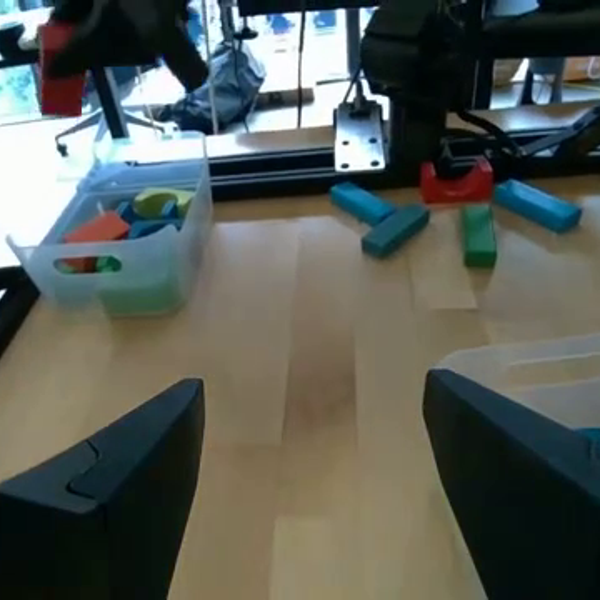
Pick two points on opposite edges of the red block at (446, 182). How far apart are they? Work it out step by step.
True size ≈ 6.5 cm
Edge pixels: (420, 184), (492, 179)
Apparent size = √((492 - 420)² + (184 - 179)²) = 72 px
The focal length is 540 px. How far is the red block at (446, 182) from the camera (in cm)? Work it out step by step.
Distance = focal length × true size / apparent size = 540 × 6.5 / 72 = 48.8 cm
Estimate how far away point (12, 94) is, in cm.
308.0
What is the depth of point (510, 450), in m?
0.073
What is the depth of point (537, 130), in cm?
57.3
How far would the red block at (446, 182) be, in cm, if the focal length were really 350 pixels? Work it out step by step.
Distance = focal length × true size / apparent size = 350 × 6.5 / 72 = 31.6 cm
